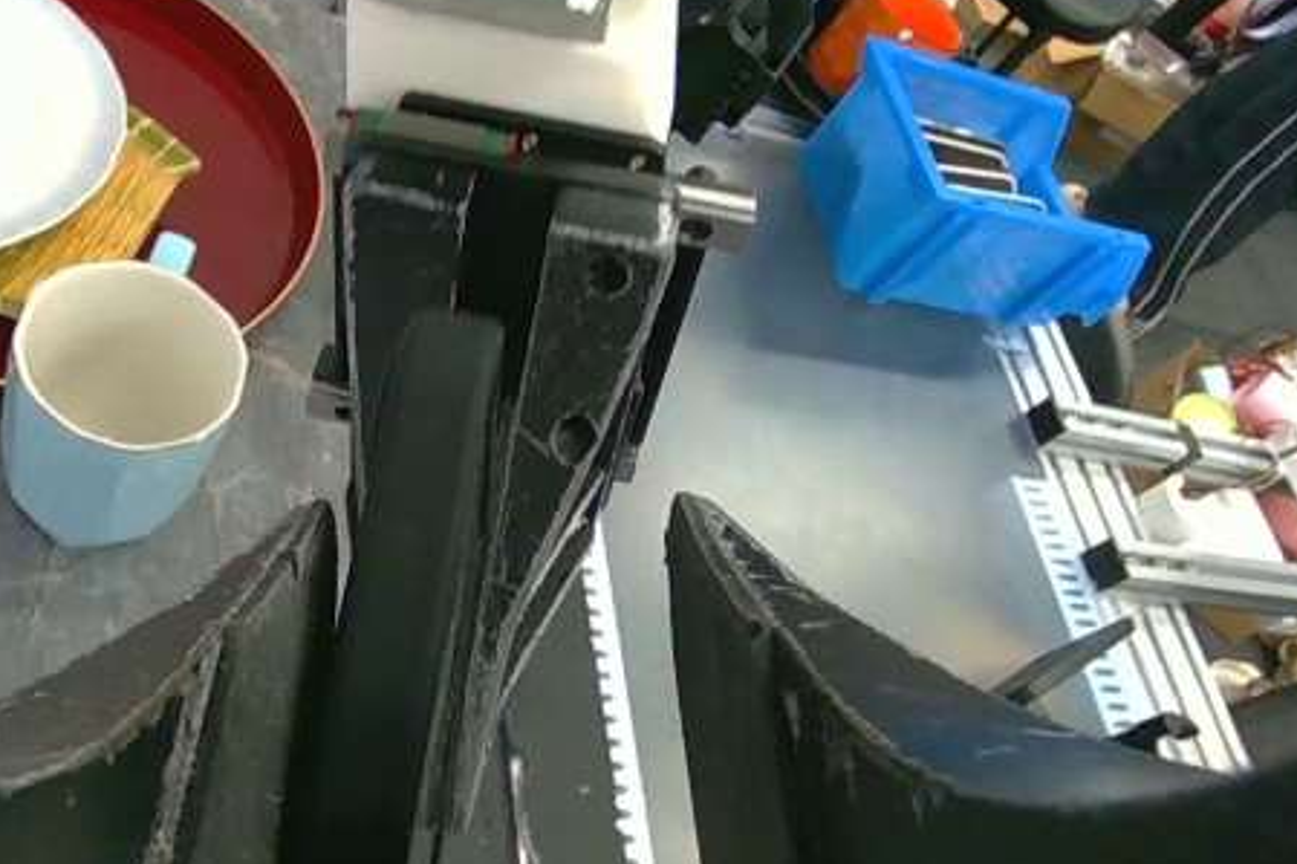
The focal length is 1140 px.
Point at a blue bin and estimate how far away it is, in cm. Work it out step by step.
Position in the image: (917, 241)
Edge pixels: (803, 146), (1145, 253)
Apparent span = sqrt((1145 - 803)^2 + (253 - 146)^2) = 358 px
Actual span: about 25.3 cm
Distance from the camera = focal length * actual span / apparent span = 1140 * 25.3 / 358 = 80.6 cm
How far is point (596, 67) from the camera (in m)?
0.19
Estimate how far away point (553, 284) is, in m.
0.20
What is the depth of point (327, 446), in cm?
55.8
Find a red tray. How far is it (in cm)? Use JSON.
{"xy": [192, 67], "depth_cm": 65.4}
